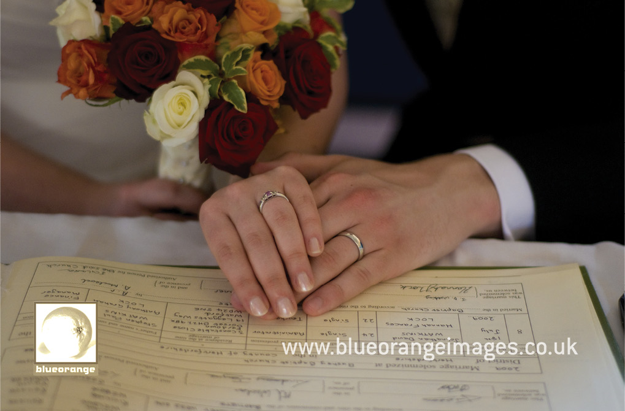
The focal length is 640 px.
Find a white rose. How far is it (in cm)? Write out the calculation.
Pixel: (177, 109)
Endpoints: (159, 140), (198, 75)
Apparent span = sqrt((198 - 159)^2 + (140 - 75)^2) = 76 px
True span: about 5.3 cm
Depth = focal length * true span / apparent span = 640 * 5.3 / 76 = 44.6 cm
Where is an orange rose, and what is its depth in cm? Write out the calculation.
Pixel: (86, 70)
Endpoints: (71, 40), (99, 98)
Apparent span = sqrt((99 - 71)^2 + (98 - 40)^2) = 64 px
True span: about 4.5 cm
Depth = focal length * true span / apparent span = 640 * 4.5 / 64 = 45.0 cm
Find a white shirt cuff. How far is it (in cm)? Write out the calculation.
Pixel: (507, 191)
Endpoints: (486, 144), (531, 239)
Apparent span = sqrt((531 - 486)^2 + (239 - 144)^2) = 105 px
True span: about 9.2 cm
Depth = focal length * true span / apparent span = 640 * 9.2 / 105 = 56.1 cm
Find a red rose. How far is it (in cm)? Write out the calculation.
Pixel: (303, 72)
Endpoints: (292, 30), (314, 112)
Apparent span = sqrt((314 - 292)^2 + (112 - 30)^2) = 85 px
True span: about 6.3 cm
Depth = focal length * true span / apparent span = 640 * 6.3 / 85 = 47.4 cm
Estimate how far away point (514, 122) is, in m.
0.730
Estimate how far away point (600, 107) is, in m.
0.657
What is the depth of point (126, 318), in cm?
43.1
